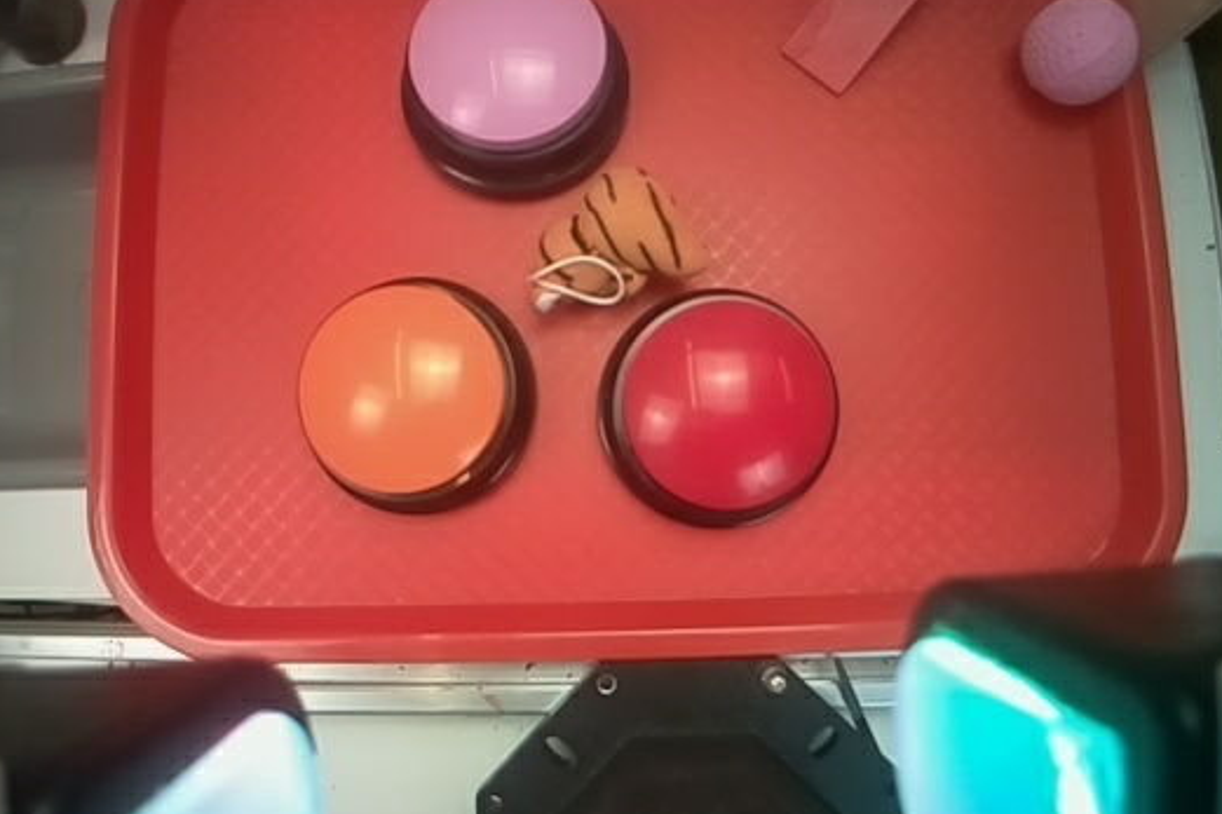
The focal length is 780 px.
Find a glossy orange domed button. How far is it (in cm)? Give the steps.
Pixel: (406, 390)
Opposite edges: (413, 280), (413, 512)
Span in pixels = 512 − 280 = 232 px
Real span ≈ 8.1 cm
Distance from the camera = focal length × real span / span in pixels = 780 × 8.1 / 232 = 27.2 cm
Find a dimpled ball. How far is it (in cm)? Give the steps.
Pixel: (1075, 45)
Opposite edges: (1021, 50), (1138, 50)
Span in pixels = 1138 − 1021 = 117 px
Real span ≈ 4.3 cm
Distance from the camera = focal length × real span / span in pixels = 780 × 4.3 / 117 = 28.7 cm
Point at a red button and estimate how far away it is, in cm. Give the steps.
Pixel: (723, 399)
Opposite edges: (612, 455), (829, 362)
Span in pixels = √((829 − 612)² + (455 − 362)²) = 236 px
Real span ≈ 8.4 cm
Distance from the camera = focal length × real span / span in pixels = 780 × 8.4 / 236 = 27.8 cm
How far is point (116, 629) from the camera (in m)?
0.287
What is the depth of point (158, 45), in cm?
30.0
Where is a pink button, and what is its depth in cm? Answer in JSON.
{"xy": [512, 59], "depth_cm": 27.1}
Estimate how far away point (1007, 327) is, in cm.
30.1
